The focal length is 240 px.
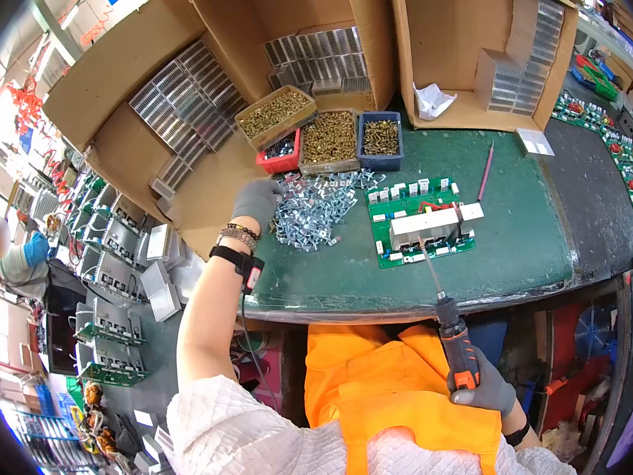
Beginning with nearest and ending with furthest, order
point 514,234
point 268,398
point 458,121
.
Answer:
point 514,234, point 458,121, point 268,398

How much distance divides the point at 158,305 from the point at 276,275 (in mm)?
327

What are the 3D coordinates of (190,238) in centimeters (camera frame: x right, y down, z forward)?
(-32.0, 0.6, 56.2)

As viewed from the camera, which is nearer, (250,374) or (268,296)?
(268,296)

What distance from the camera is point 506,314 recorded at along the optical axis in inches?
36.30

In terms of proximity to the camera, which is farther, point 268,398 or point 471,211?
point 268,398

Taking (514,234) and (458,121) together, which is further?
(458,121)

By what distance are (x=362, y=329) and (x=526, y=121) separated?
2.403 ft

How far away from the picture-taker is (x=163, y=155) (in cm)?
59.1

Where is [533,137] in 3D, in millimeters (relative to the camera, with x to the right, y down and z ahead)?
(553, -252, 394)

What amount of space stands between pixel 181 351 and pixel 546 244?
0.680 metres

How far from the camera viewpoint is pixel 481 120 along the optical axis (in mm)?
467

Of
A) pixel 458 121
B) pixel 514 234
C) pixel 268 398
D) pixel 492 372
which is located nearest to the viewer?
pixel 492 372

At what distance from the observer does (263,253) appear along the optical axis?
494mm

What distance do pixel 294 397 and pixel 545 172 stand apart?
103.7 cm

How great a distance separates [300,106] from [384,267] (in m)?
0.396

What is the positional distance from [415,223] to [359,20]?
39.0 cm

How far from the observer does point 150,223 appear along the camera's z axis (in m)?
0.612

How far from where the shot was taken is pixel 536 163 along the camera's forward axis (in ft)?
1.292

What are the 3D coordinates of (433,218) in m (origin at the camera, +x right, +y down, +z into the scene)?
(0.179, -0.027, 0.343)

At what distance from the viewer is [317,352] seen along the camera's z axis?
0.496 metres

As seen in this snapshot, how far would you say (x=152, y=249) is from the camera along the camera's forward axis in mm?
531

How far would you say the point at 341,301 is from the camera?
1.374 feet
